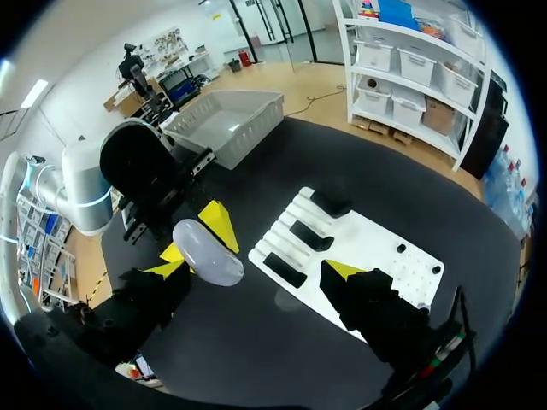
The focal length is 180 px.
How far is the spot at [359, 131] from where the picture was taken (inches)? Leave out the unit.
54.9
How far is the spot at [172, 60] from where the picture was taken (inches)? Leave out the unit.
109.3
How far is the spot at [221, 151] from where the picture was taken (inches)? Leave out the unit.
13.6
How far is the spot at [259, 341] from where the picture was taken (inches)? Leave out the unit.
7.9
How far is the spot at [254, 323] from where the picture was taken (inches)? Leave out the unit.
8.6
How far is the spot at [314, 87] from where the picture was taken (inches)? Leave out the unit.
79.5
